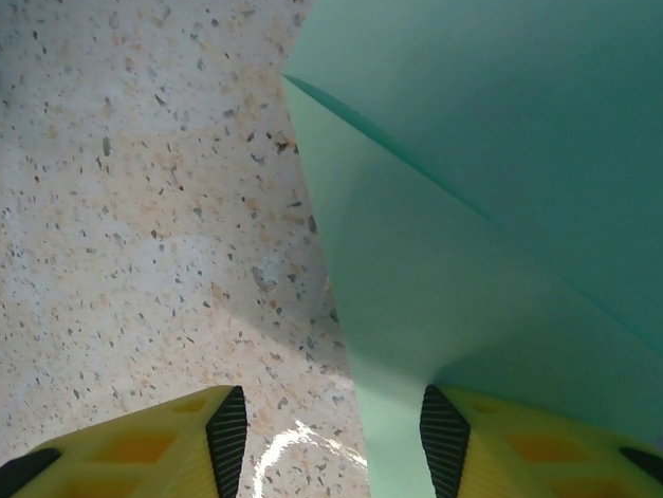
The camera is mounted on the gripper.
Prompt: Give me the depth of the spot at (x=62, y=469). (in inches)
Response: 2 inches.

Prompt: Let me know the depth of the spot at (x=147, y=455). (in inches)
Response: 3 inches.

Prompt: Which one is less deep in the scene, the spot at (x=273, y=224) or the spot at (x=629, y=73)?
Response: The spot at (x=629, y=73).

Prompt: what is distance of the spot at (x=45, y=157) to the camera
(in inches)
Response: 5 inches.

